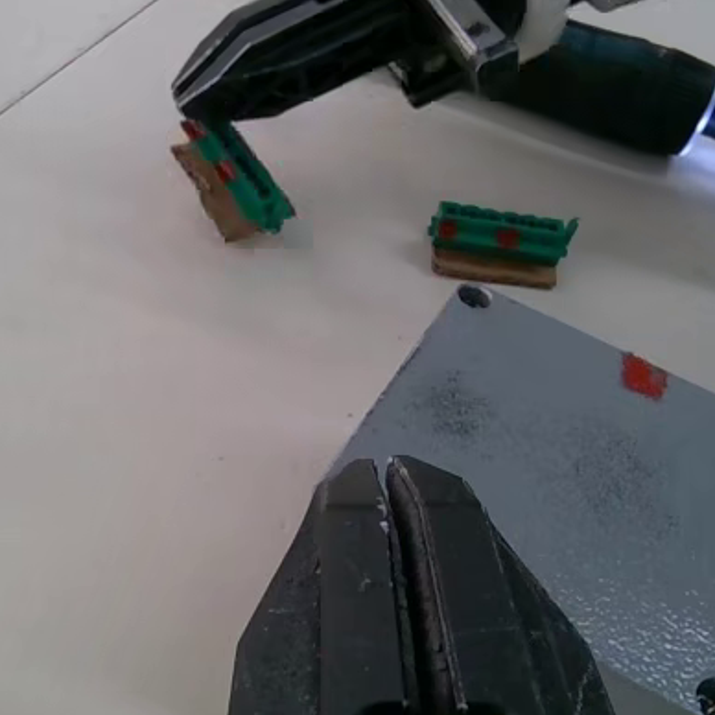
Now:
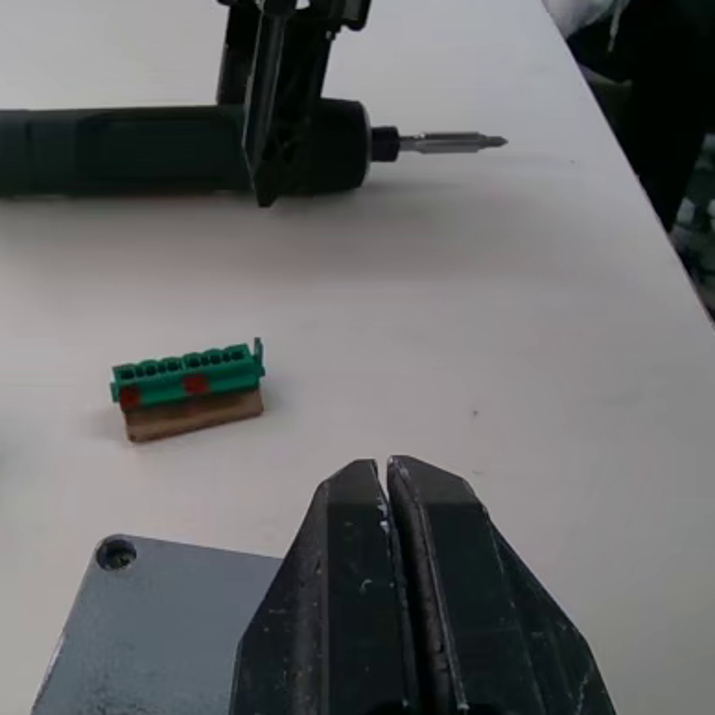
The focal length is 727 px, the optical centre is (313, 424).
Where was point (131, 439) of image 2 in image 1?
[434, 269]
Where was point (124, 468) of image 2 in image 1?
[420, 289]
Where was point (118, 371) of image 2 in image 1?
[445, 206]
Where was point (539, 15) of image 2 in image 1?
out of view
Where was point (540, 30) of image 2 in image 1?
out of view
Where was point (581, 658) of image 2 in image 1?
on the gripper
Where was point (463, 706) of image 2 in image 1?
on the gripper
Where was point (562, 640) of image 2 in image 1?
on the gripper
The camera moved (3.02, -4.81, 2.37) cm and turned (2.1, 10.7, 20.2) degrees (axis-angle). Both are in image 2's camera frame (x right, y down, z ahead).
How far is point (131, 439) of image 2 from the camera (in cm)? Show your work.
Match in image 1: (434, 269)
Lens distortion: small
Without the rotation = (434, 269) rotated by (-2.1, -10.7, -20.2) degrees = (244, 289)
Shift in y = 289 − 439 = -150 px
Pixels from centre = 289 − 424 = -135 px
Depth = (focal length × move down − pixels from centre × move ahead) / shift = (727 × (-4.81) − (-135) × 2.37) / (-150) = (-3496.87 − (-319.95)) / (-150) = -3176.92 / (-150) = 21.2 cm
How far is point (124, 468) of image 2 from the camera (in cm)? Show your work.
Match in image 1: (420, 289)
Lens distortion: small
Without the rotation = (420, 289) rotated by (-2.1, -10.7, -20.2) degrees = (238, 312)
Shift in y = 312 − 468 = -156 px
Pixels from centre = 312 − 424 = -112 px
Depth = (focal length × move down − pixels from centre × move ahead) / shift = (727 × (-4.81) − (-112) × 2.37) / (-156) = (-3496.87 − (-265.44)) / (-156) = -3231.43 / (-156) = 20.7 cm
